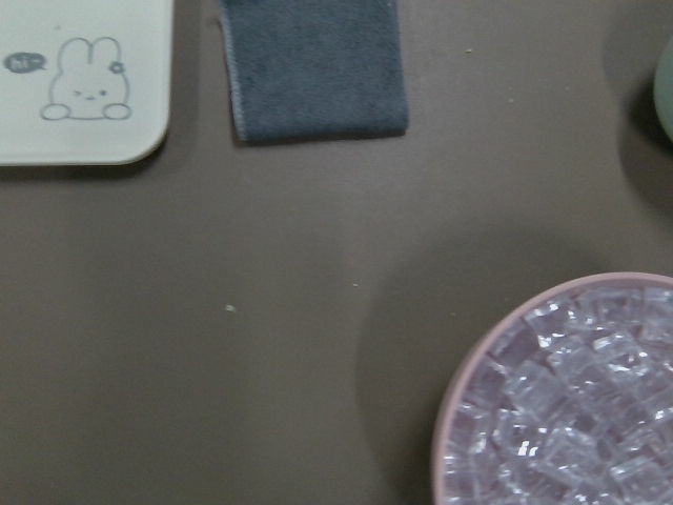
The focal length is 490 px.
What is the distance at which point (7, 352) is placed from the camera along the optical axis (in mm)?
309

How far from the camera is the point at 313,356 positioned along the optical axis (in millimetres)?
321

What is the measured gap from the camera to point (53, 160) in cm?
32.4

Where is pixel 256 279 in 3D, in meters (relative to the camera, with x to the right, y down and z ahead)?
(-0.055, 0.019, 0.327)

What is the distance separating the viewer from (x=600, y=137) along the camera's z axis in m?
0.36

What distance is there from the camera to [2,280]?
1.037ft

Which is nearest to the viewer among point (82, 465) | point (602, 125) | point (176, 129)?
point (82, 465)

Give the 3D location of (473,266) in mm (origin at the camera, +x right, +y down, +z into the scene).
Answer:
(94, 11, 338)

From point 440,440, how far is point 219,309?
167 mm

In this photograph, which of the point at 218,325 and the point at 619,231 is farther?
the point at 619,231

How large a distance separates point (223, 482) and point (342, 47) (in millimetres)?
304

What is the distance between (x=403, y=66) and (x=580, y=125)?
0.458 feet

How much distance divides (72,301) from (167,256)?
67 millimetres

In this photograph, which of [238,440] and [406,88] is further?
[406,88]

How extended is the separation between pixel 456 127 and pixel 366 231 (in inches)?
4.08

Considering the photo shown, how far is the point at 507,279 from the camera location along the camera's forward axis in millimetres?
338

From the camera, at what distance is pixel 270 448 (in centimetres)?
30.9

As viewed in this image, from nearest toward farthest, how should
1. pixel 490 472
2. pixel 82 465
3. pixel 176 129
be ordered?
pixel 490 472 → pixel 82 465 → pixel 176 129

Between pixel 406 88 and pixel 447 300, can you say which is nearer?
pixel 447 300

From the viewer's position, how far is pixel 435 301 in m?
0.33

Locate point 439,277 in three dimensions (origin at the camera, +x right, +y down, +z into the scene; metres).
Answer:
(0.070, 0.018, 0.335)

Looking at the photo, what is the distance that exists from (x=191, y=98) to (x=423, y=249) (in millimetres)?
196

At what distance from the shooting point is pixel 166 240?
0.33 m
